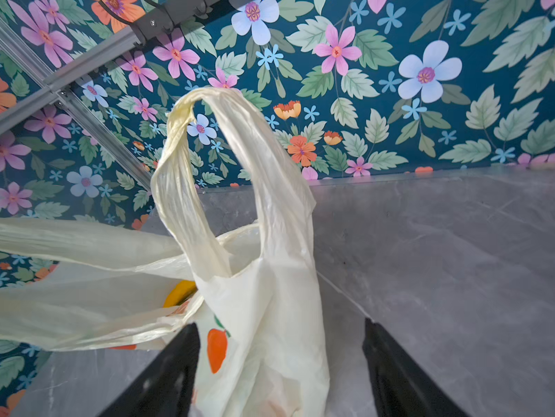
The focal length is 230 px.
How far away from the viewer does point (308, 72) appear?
0.40m

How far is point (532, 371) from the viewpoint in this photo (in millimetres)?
269

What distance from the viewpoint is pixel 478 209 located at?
0.40 m

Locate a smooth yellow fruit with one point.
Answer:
(180, 292)

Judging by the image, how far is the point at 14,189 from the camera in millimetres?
566

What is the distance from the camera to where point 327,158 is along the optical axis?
526 millimetres

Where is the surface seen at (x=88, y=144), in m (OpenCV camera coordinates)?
(-0.571, -0.181, 0.692)

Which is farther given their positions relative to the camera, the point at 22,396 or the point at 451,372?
the point at 22,396

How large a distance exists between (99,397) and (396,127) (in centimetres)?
74.0

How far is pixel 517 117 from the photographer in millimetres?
360

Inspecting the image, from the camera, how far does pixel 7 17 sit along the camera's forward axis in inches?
19.43

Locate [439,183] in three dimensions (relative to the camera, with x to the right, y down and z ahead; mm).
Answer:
(315, -45, 458)

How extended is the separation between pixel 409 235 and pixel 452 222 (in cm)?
7.1

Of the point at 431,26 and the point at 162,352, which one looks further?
the point at 431,26

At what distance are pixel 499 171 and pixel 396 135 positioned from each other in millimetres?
189

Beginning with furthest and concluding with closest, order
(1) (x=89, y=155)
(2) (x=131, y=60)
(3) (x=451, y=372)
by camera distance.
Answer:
(1) (x=89, y=155), (2) (x=131, y=60), (3) (x=451, y=372)

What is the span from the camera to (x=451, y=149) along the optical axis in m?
0.43
